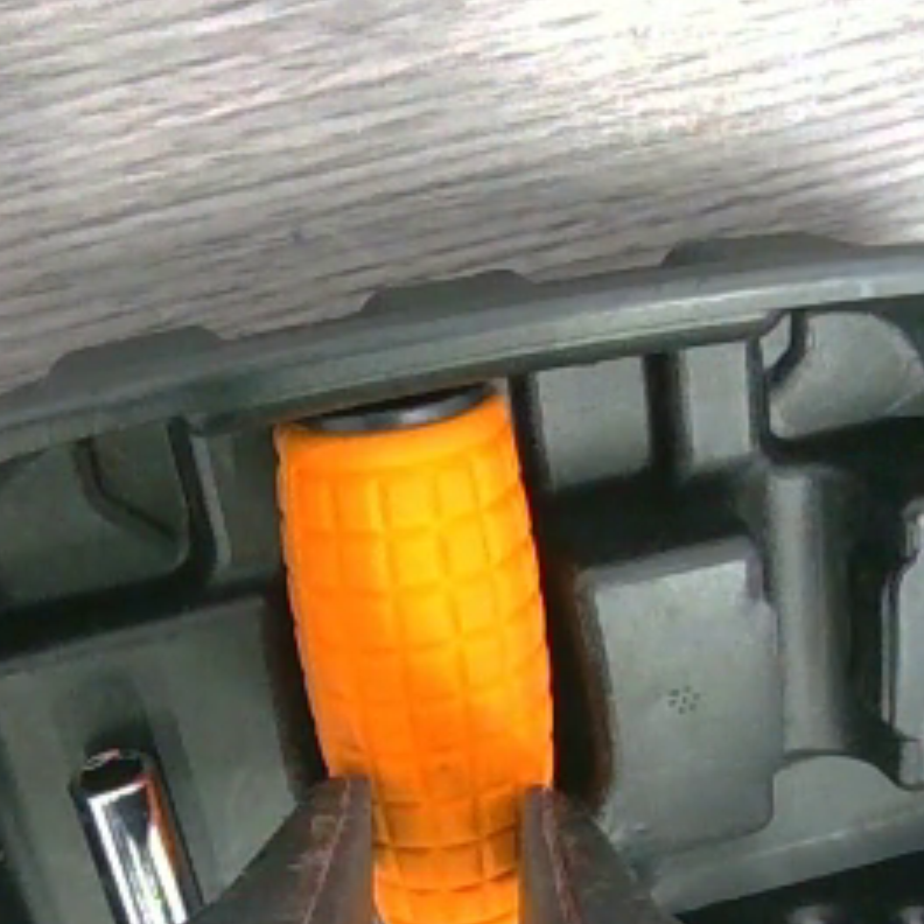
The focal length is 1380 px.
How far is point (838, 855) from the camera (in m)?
0.186
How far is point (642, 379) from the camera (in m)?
0.150
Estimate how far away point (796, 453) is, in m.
0.158
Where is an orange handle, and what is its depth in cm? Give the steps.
Position in the image: (411, 558)
Endpoints: (311, 698), (546, 660)
Size in pixels = sqrt((546 - 311)^2 + (698 - 660)^2) = 238 px
True size ≈ 2.5 cm
Depth = focal length * true size / size in pixels = 1380 * 2.5 / 238 = 14.5 cm
